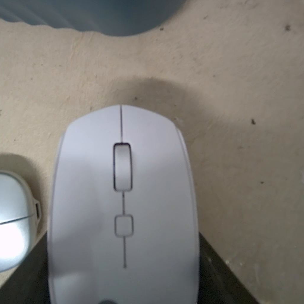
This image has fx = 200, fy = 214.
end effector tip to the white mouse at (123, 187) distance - 41 mm.
